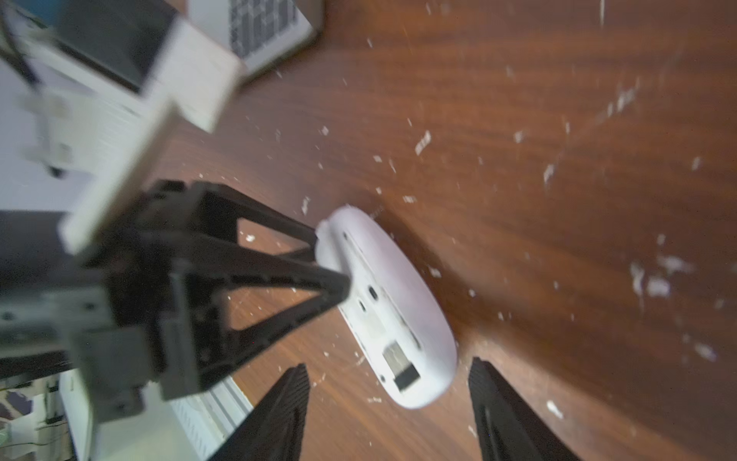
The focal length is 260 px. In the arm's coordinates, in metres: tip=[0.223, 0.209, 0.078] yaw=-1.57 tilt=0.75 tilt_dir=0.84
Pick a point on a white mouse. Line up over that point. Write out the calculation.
White mouse: pixel (392, 314)
Going straight down, the gripper lands at: (424, 345)
Offset right in the picture ≈ -0.017 m
Offset up in the picture ≈ 0.011 m
Picture right, in the arm's axes = (cos(yaw), sin(yaw)) = (cos(-1.57), sin(-1.57)) = (0.001, -1.000)
Picture up, in the arm's axes = (-sin(yaw), cos(yaw)) = (1.000, 0.001)
Move = offset right × picture right + offset up × picture up = -0.017 × (0.001, -1.000) + 0.011 × (1.000, 0.001) = (0.011, 0.017) m
New position = tip + move = (0.223, 0.209) + (0.011, 0.017) = (0.234, 0.226) m
Length of the move = √(0.011² + 0.017²) = 0.02025 m
Already lined up (within 0.02 m)? 0.02025 ≥ 0.02, so no
